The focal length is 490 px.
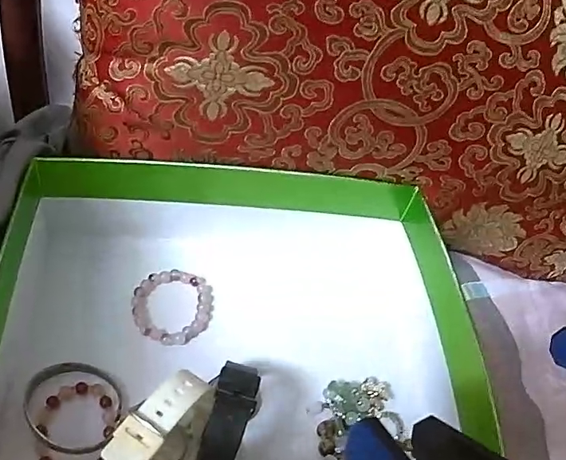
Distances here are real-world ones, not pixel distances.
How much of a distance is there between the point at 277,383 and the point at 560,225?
272mm

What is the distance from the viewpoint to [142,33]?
0.27 meters

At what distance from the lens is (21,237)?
0.27 m

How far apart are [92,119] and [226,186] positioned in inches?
4.18

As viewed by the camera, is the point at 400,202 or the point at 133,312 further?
the point at 400,202

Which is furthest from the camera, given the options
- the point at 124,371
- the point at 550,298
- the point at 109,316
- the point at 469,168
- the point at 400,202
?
the point at 550,298

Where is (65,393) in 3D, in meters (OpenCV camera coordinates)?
(-0.125, 0.097, 0.256)

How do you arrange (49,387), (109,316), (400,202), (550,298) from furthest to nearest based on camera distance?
(550,298), (400,202), (109,316), (49,387)

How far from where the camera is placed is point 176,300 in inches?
12.90

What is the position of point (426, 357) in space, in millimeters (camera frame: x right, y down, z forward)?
(101, 83, 319)

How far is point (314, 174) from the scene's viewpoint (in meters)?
0.34

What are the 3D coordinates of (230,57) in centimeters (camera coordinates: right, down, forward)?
(-2.6, -10.0, 27.0)

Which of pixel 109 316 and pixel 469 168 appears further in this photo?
pixel 469 168

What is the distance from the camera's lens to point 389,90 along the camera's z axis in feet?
0.94

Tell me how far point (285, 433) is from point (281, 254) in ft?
0.45

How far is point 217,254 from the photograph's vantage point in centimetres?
36.1

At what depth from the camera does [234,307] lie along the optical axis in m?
0.34

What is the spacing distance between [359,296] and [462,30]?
0.20 m

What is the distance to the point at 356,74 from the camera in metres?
0.28

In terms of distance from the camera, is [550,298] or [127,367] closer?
[127,367]

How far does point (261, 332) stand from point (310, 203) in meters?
0.10

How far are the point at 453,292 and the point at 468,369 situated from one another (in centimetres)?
5.0

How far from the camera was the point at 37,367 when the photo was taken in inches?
10.34
